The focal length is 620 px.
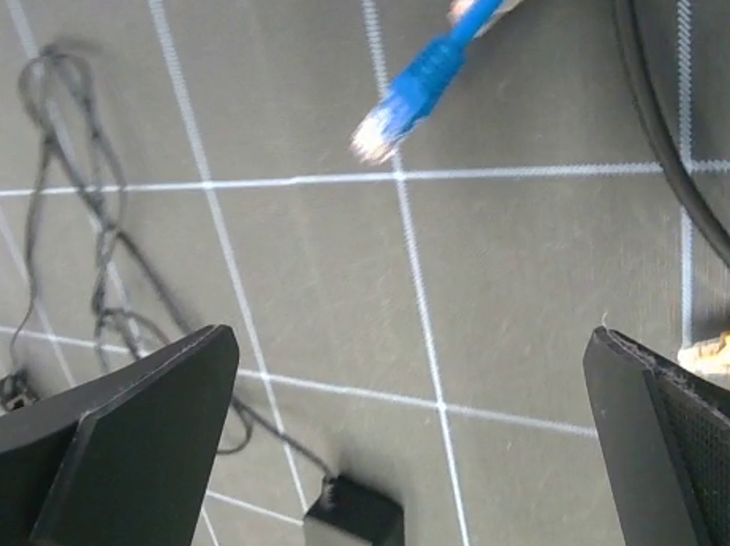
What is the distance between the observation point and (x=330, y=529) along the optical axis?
31.9cm

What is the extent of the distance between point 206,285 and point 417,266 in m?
0.14

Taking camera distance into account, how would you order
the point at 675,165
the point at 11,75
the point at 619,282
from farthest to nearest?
the point at 11,75 → the point at 619,282 → the point at 675,165

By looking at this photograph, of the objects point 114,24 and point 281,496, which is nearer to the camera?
point 114,24

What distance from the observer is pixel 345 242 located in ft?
0.90

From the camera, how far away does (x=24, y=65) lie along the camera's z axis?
13.66 inches

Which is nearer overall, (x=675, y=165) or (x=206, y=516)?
(x=675, y=165)

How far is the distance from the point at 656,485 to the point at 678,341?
0.13m

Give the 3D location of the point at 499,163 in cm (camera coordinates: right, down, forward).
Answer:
(4.8, -3.9, 21.8)

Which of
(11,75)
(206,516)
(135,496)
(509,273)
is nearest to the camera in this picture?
(135,496)

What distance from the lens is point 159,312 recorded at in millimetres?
377

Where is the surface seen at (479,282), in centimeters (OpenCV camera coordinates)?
(4.5, 0.4, 24.3)

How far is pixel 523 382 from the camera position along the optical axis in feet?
0.82

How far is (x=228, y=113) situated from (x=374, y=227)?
3.31 inches

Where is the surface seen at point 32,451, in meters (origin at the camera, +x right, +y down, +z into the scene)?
(-0.039, 0.021, 0.077)

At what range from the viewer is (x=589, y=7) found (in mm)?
180

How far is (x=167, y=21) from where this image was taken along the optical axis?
10.89 inches

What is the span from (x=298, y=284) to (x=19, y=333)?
303mm

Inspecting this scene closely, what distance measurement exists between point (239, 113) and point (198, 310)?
0.414 ft

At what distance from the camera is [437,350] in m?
0.27

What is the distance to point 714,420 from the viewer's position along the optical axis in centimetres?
8.2

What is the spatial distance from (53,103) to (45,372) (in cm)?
23.9

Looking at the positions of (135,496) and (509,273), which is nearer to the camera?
(135,496)
